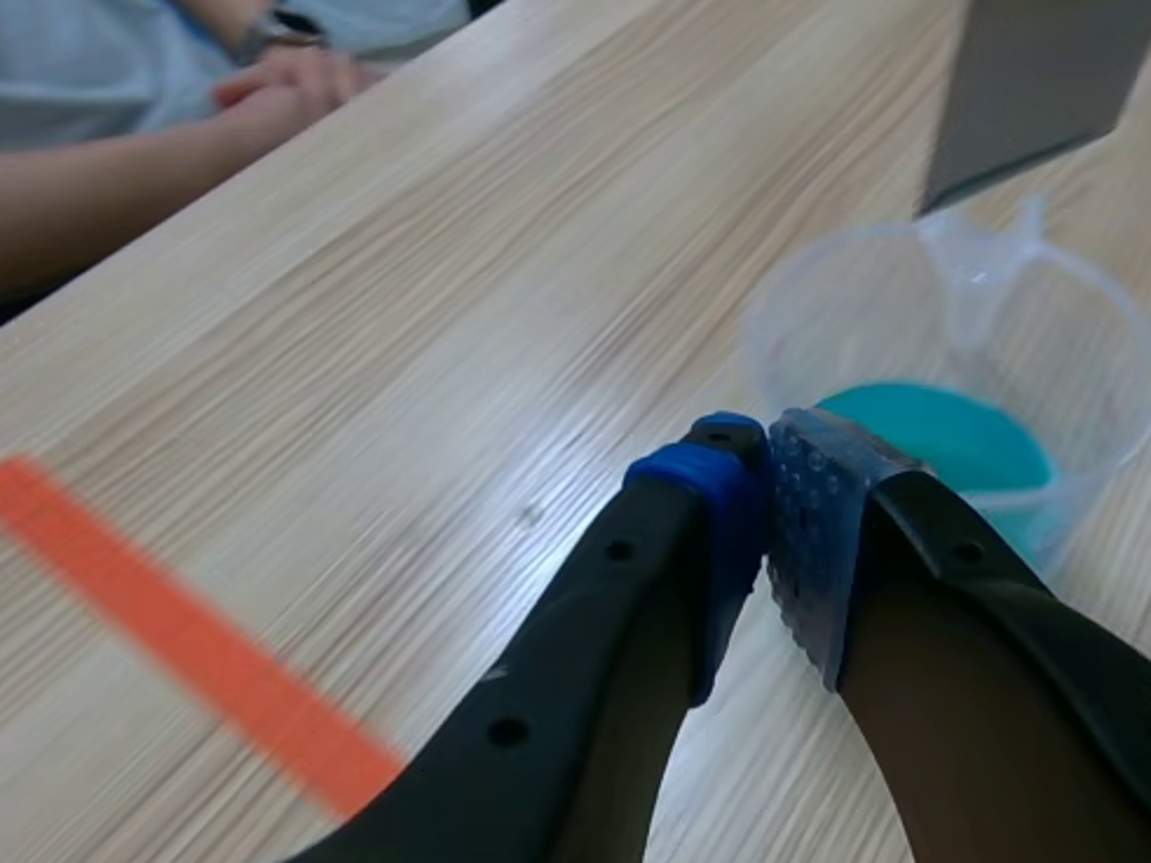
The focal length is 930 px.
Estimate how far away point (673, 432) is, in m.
0.305
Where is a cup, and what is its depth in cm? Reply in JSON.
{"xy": [981, 348], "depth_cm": 25.4}
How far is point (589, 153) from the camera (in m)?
0.408
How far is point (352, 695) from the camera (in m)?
0.250
